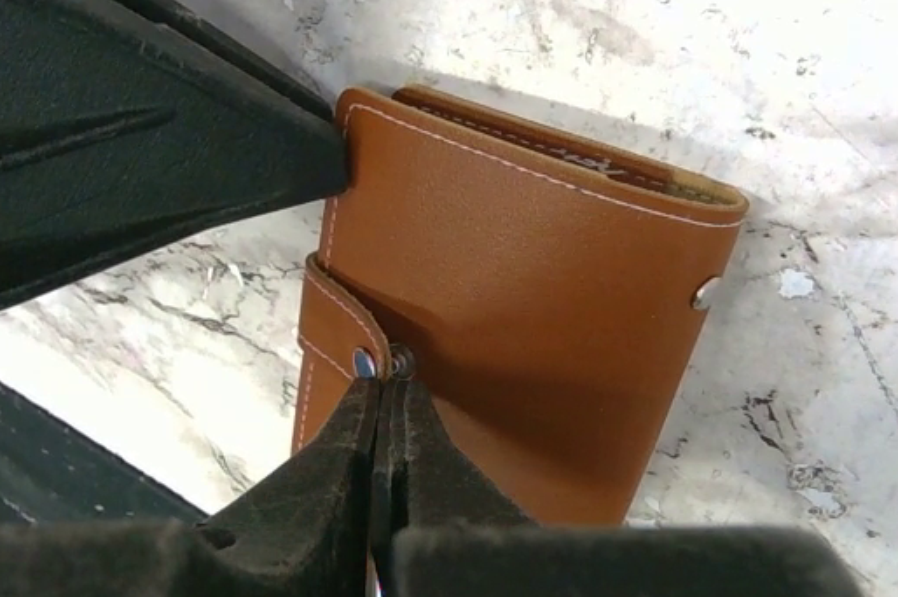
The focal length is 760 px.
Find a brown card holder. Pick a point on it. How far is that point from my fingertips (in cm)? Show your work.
Where the fingertips would meet: pixel (388, 395), depth ≈ 14.9 cm
Brown card holder: pixel (533, 288), depth ≈ 13.7 cm
Forward = object depth − fingertip depth = 13.7 − 14.9 = -1.2 cm
Right of the fingertips ≈ 2.7 cm
Down from the fingertips ≈ -2.1 cm
Total distance = √(forward² + right² + down²) = √((-1.2)² + 2.7² + (-2.1)²) = 3.6 cm
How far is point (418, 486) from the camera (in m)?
0.090
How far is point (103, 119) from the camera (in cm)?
12.6
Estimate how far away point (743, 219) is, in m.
0.132
